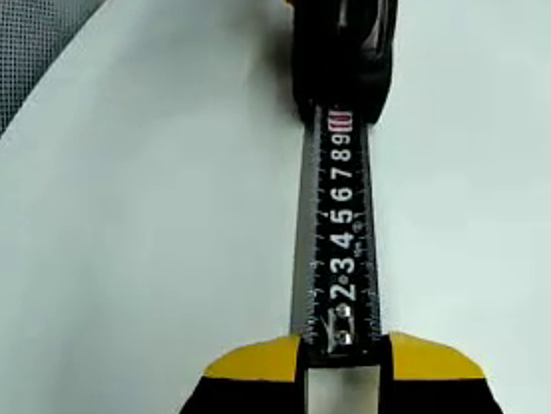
What's the camera depth reading for point (152, 267)?
Answer:
Roughly 156 mm from the viewpoint.
How far does point (416, 233) sit from point (287, 313)?
Answer:
That's roughly 59 mm.
Does the camera see point (325, 361) at a greater distance than point (400, 357)? Write 1 for yes and 0 for no.
Answer:
1
What's the 3D distance point (287, 327) to point (325, 361)?
Answer:
Roughly 21 mm in a straight line.
Tell me how far into the scene point (416, 233) sits, measured from the camera.
Answer:
158 mm, roughly.
